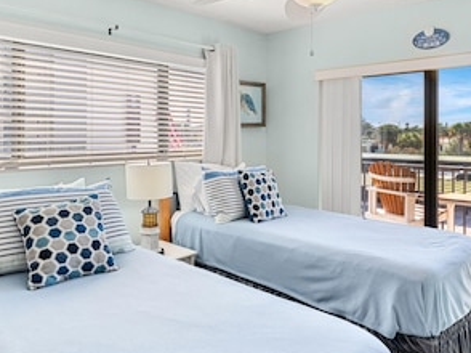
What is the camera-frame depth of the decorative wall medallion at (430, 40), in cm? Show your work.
Opposite edges: (411, 43), (450, 34)
Real span across the view ≈ 32.6 cm
Span in pixels = sqrt((450 - 411)^2 + (43 - 34)^2) = 40 px
Focal length ≈ 430 px
Distance = focal length * real span / span in pixels = 430 * 32.6 / 40 = 350.4 cm
